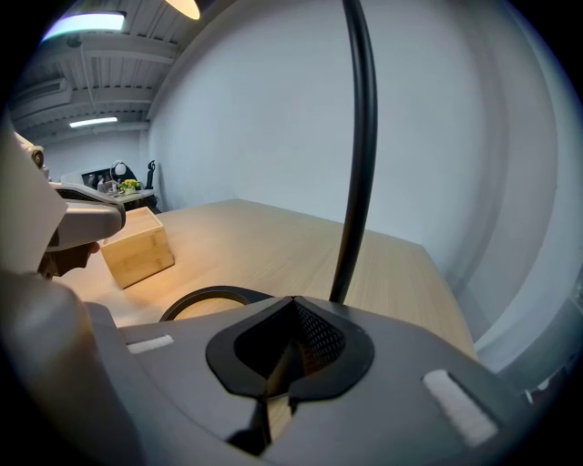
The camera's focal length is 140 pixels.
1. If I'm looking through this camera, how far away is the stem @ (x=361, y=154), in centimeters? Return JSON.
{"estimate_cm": 5.5}
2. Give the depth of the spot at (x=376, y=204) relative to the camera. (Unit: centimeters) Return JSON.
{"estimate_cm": 47.3}
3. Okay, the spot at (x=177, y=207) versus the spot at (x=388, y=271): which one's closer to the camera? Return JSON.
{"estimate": "spot at (x=388, y=271)"}
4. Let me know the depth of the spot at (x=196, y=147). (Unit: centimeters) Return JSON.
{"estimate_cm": 99.0}
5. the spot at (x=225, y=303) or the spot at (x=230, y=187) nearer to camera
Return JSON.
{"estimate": "spot at (x=225, y=303)"}
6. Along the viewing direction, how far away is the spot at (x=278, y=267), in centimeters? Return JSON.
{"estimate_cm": 27.2}
